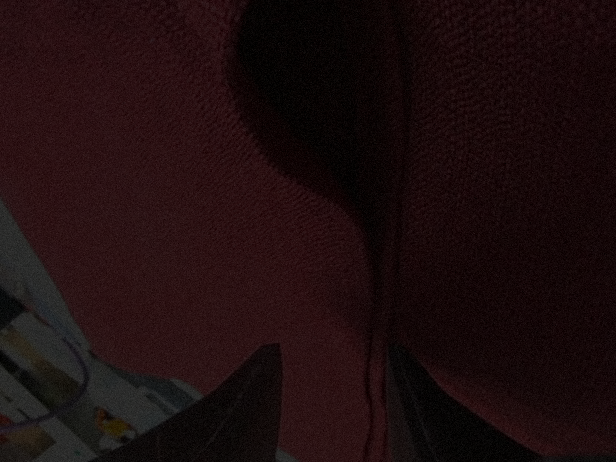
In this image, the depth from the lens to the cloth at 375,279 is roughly 5.1 inches.
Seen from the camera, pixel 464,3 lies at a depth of 2.8 inches.
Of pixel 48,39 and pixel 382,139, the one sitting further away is pixel 48,39.
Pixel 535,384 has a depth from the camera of 4.8 inches.
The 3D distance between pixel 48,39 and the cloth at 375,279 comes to 3.7 inches.
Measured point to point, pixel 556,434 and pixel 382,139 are 3.4 inches apart.
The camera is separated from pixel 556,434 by 5.2 inches.
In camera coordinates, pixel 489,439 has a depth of 3.2 inches.
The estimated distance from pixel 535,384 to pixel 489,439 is 1.9 inches.
